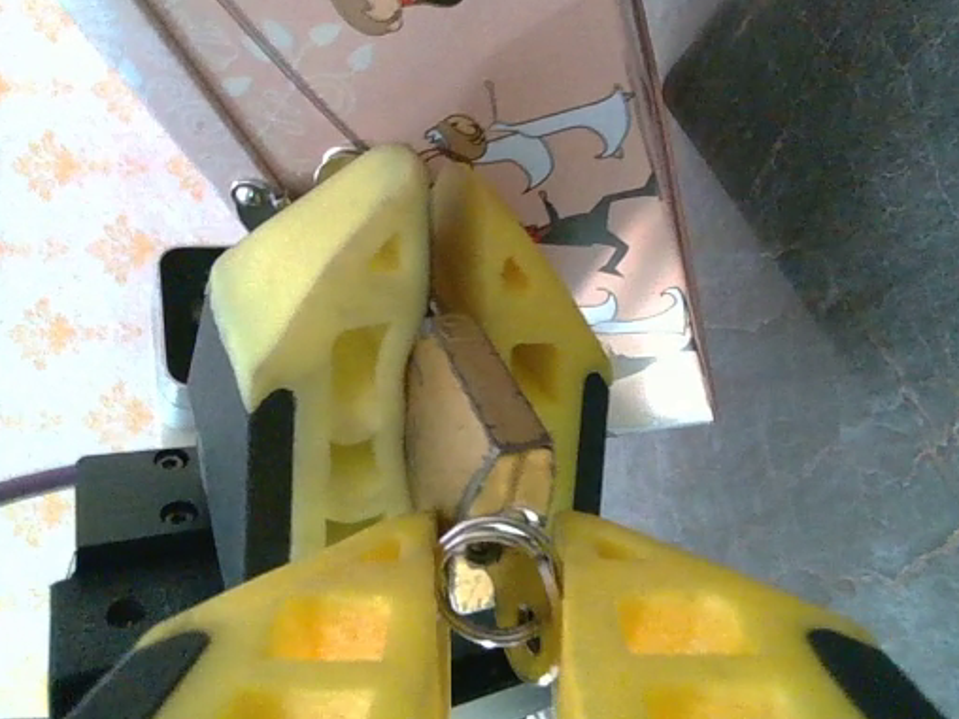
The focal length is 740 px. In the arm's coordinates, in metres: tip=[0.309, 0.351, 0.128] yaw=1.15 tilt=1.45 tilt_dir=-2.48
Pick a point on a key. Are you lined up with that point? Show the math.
Key: pixel (499, 574)
Where the gripper would land if lowered vertically: (507, 550)
Gap right in the image: about 0.003 m
Gap up in the image: about -0.002 m
Image right, in the arm's axes = (cos(yaw), sin(yaw)) = (cos(1.15), sin(1.15)) = (0.408, 0.913)
Image up, in the arm's axes = (-sin(yaw), cos(yaw)) = (-0.913, 0.408)
Move = gap right * image right + gap up * image up = 0.003 * (0.408, 0.913) + (-0.002) * (-0.913, 0.408) = (0.003, 0.002) m
Target = tip + move = (0.309, 0.351) + (0.003, 0.002) = (0.312, 0.353) m
Length of the move = sqrt(0.003^2 + 0.002^2) = 0.004 m
Lined up (within 0.02 m)? 0.004 < 0.02, so yes
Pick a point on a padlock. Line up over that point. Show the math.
Padlock: pixel (469, 421)
Where the gripper would land if lowered vertically: (507, 550)
Gap right in the image: about 0.006 m (measured parallel to the ground, though from here the point appears left of the landing spot)
Gap up in the image: about 0.017 m
Image right, in the arm's axes = (cos(yaw), sin(yaw)) = (cos(1.15), sin(1.15)) = (0.408, 0.913)
Image up, in the arm's axes = (-sin(yaw), cos(yaw)) = (-0.913, 0.408)
Move = gap right * image right + gap up * image up = 0.006 * (0.408, 0.913) + 0.017 * (-0.913, 0.408) = (-0.013, 0.012) m
Target = tip + move = (0.309, 0.351) + (-0.013, 0.012) = (0.296, 0.363) m
Length of the move = sqrt((-0.013)^2 + 0.012^2) = 0.018 m
Already lined up (within 0.02 m)? 0.018 < 0.02, so yes
